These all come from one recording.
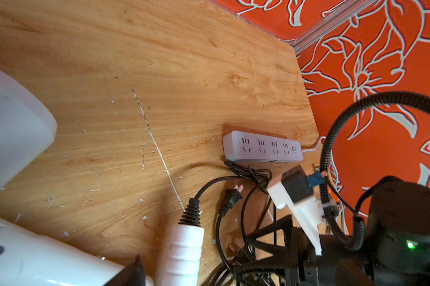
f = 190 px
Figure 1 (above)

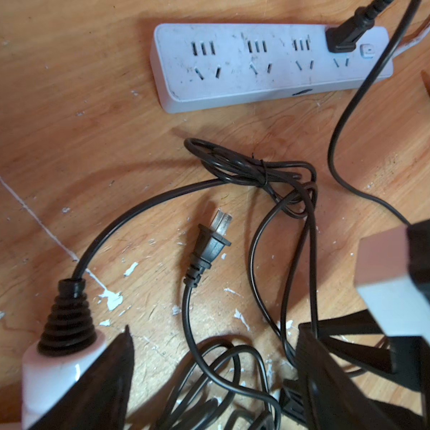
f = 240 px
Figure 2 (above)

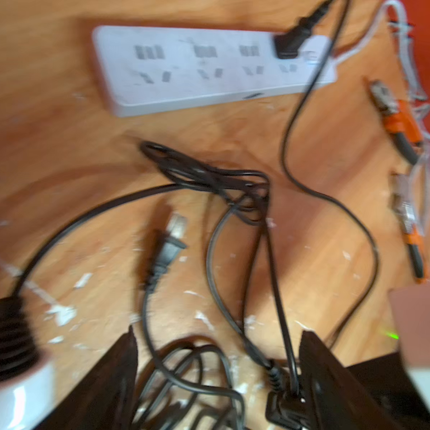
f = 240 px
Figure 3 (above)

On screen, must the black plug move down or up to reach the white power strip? up
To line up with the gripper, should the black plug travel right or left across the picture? right
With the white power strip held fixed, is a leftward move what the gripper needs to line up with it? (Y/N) Y
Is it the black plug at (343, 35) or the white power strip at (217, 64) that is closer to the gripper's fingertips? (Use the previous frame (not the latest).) the white power strip
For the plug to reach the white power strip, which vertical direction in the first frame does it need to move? up
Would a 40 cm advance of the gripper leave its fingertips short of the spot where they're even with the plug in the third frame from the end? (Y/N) N
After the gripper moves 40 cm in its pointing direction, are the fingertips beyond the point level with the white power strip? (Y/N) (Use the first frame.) Y
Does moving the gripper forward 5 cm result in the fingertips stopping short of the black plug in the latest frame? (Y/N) Y
